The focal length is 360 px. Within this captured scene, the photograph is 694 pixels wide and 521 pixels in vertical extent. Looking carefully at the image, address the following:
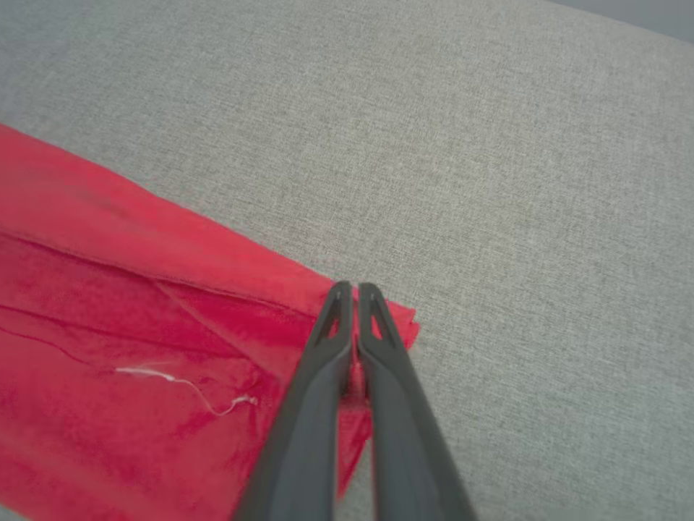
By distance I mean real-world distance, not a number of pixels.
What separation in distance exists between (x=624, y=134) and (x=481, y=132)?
8.9 centimetres

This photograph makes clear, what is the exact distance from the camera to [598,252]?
0.594ft

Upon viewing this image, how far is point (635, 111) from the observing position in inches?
8.56

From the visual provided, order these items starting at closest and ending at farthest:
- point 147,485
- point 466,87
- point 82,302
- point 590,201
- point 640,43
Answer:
point 147,485 → point 82,302 → point 590,201 → point 466,87 → point 640,43

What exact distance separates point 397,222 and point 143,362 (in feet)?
0.446

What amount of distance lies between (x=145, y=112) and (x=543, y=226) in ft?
0.758

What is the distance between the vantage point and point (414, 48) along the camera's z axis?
0.749ft

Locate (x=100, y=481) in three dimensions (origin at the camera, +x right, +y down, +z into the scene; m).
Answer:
(-0.103, 0.092, 0.142)

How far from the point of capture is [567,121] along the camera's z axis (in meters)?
0.210

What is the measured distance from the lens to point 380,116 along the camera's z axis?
0.673 ft

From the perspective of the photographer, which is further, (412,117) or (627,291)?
(412,117)

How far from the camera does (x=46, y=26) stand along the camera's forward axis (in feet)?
0.755

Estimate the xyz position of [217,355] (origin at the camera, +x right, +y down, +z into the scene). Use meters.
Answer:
(-0.057, 0.042, 0.156)

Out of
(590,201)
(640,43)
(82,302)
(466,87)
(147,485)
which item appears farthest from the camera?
(640,43)

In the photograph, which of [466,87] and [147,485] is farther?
[466,87]

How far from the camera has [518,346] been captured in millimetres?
164

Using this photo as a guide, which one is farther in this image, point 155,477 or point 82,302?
point 82,302

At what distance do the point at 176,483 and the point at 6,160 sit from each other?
0.610 feet

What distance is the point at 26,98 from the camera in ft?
0.678

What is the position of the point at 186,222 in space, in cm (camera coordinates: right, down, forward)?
(-8.0, -1.9, 17.5)

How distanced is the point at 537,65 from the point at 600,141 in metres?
0.066

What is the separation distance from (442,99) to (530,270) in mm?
113

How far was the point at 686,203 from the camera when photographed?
0.195 meters
